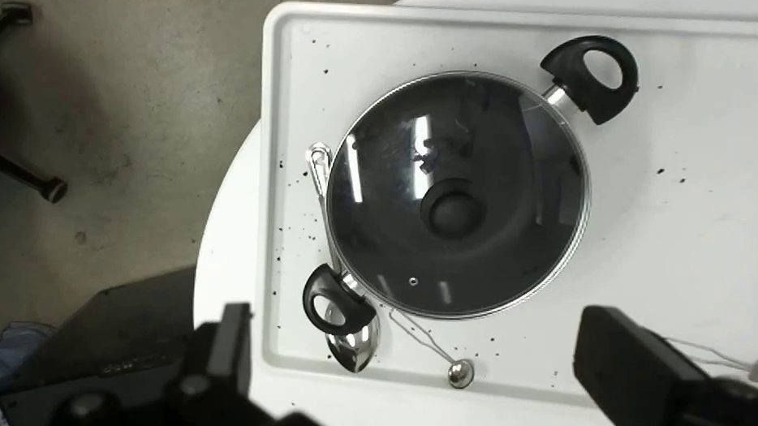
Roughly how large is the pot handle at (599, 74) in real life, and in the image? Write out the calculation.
Physical size ≈ 7.6 cm
Edge pixels: (566, 42), (628, 102)
Size in the image = √((628 - 566)² + (102 - 42)²) = 86 px
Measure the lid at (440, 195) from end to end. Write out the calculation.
Physical size ≈ 25.3 cm
Edge pixels: (326, 195), (585, 195)
Size in the image = 585 - 326 = 259 px
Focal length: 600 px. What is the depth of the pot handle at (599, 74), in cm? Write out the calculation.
Depth = focal length · physical size / size in the image = 600 · 7.6 / 86 = 53.0 cm
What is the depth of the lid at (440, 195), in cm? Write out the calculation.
Depth = focal length · physical size / size in the image = 600 · 25.3 / 259 = 58.6 cm
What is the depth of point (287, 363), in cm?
80.5
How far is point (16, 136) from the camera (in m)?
1.64
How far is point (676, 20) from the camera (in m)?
0.58
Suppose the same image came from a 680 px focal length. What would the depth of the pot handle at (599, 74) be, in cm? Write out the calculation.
Depth = focal length · physical size / size in the image = 680 · 7.6 / 86 = 60.1 cm
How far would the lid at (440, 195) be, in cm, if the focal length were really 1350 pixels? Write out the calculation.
Depth = focal length · physical size / size in the image = 1350 · 25.3 / 259 = 131.9 cm
